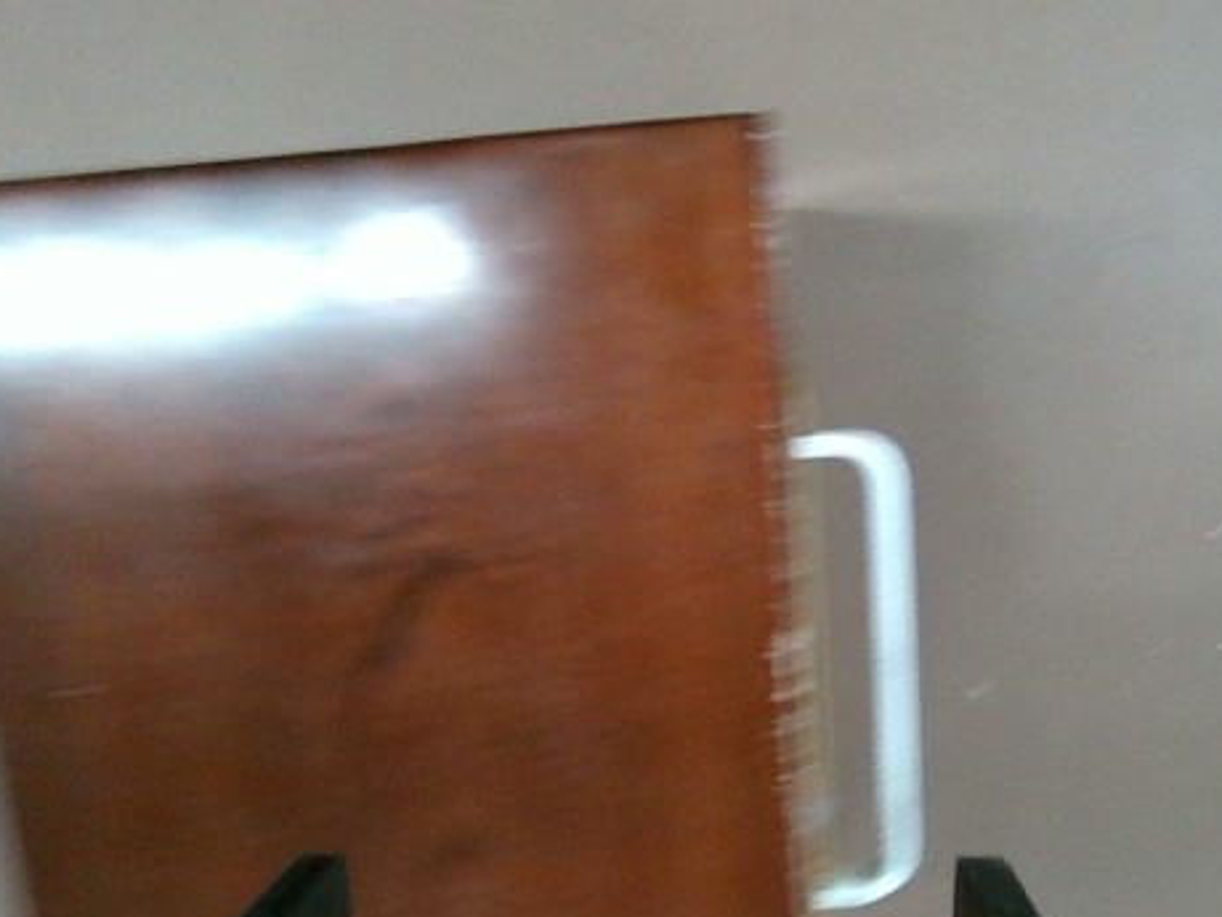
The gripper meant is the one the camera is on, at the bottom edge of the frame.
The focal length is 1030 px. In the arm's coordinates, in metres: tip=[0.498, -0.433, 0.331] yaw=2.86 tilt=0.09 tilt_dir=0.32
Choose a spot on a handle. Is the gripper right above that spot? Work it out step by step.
Handle: at (875, 455)
Spot straight below the gripper: (714, 675)
Offset right in the image ≈ 0.061 m
Offset up in the image ≈ 0.046 m
Image right, in the arm's axes = (cos(yaw), sin(yaw)) = (cos(2.86), sin(2.86)) = (-0.961, 0.278)
Image up, in the arm's axes = (-sin(yaw), cos(yaw)) = (-0.278, -0.961)
Move = offset right × image right + offset up × image up = 0.061 × (-0.961, 0.278) + 0.046 × (-0.278, -0.961) = (-0.071, -0.027) m
New position = tip + move = (0.498, -0.433) + (-0.071, -0.027) = (0.427, -0.460) m
Length of the move = √((-0.071)² + (-0.027)²) = 0.076 m
Lined up (within 0.02 m)? 0.076 ≥ 0.02, so no
